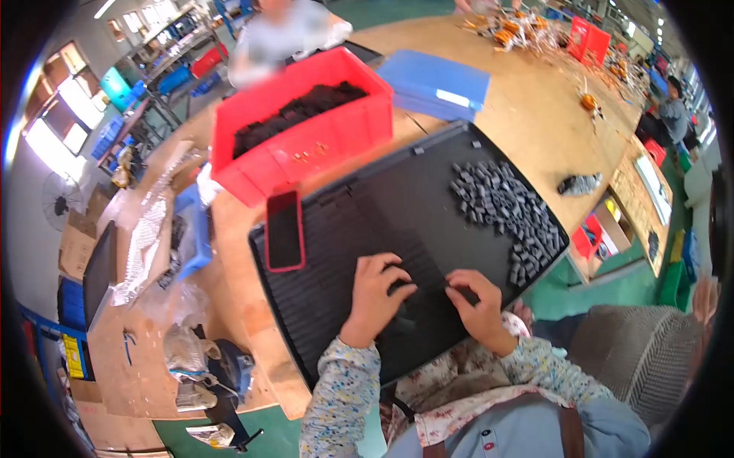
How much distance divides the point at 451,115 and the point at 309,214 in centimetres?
41.5

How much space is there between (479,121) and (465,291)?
0.475 m

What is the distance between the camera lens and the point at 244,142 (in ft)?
1.623

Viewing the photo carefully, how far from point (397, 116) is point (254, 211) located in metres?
0.430

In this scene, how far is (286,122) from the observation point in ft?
1.564

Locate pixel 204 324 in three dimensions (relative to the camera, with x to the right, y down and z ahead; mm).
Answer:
(-379, 235, 411)

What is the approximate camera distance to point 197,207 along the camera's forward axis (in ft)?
1.642

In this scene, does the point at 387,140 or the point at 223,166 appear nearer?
the point at 223,166

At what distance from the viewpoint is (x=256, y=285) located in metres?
0.446

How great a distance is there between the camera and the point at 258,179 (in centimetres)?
45.5

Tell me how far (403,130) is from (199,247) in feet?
1.870

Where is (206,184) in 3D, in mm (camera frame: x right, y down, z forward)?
(-434, -104, 517)

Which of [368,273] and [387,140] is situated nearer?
[368,273]

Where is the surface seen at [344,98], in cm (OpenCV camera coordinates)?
(-5.9, -30.6, 51.9)

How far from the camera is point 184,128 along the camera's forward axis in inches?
32.18

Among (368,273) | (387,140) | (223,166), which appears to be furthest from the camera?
(387,140)

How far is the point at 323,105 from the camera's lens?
1.726 ft

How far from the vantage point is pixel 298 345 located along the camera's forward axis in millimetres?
375

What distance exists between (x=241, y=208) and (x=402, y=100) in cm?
47.9

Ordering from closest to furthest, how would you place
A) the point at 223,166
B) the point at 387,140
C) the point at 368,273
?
the point at 368,273 < the point at 223,166 < the point at 387,140

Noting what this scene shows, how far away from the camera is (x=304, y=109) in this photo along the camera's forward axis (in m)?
0.531

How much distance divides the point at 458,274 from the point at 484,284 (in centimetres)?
4.4
